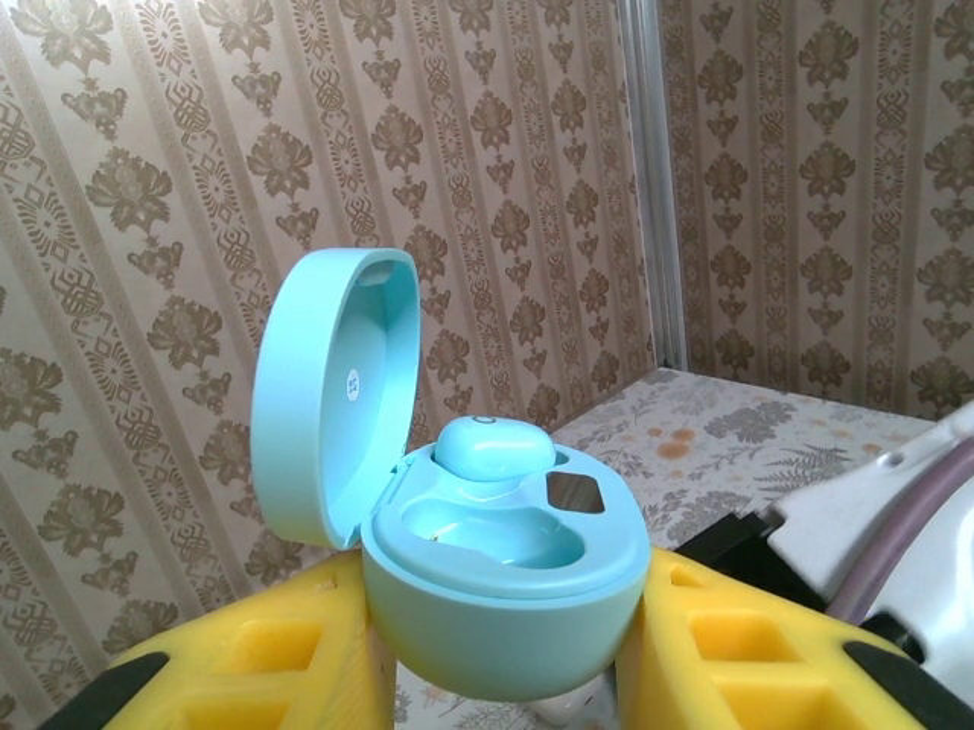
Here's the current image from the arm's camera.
1. What's the depth of the charging case at (504, 624) in this frame? [mm] No need to be exact. Spell it out.
Sixty-five millimetres
2. What's the depth of the seated earbud at (489, 453) in this frame? [mm] No need to be exact. Spell it out.
Ninety-six millimetres
3. What is the real-world size of the seated earbud at (489, 453) at its longest? [mm] No need to be exact. Spell it out.
Twenty millimetres
